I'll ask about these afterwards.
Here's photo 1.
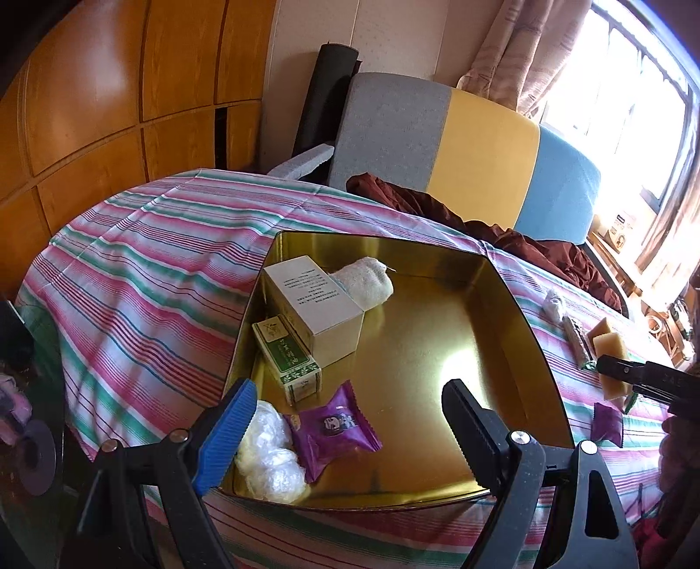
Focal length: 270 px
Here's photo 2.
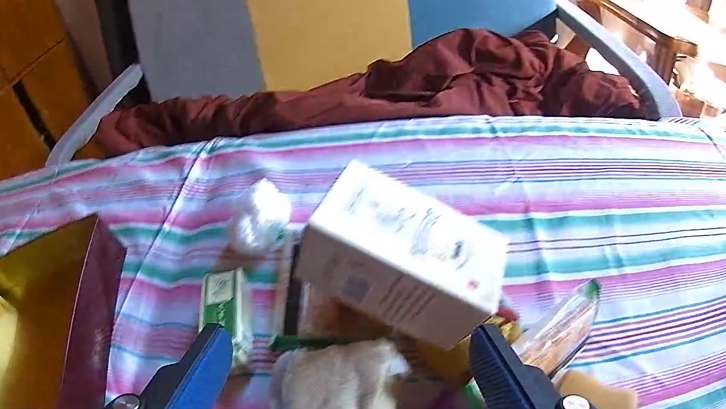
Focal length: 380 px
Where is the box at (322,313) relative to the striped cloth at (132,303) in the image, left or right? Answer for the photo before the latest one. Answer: right
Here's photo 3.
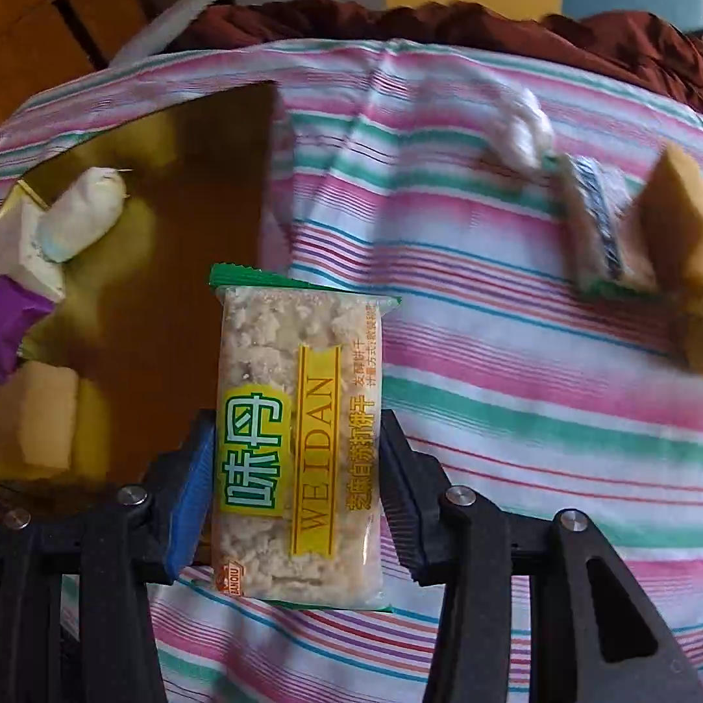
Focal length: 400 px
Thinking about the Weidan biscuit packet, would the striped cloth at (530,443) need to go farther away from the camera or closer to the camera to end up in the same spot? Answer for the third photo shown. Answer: closer
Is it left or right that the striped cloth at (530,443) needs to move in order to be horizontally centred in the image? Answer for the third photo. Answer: left
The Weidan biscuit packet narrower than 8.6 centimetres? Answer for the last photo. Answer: yes
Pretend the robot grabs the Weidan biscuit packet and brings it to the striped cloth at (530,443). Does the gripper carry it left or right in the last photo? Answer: right
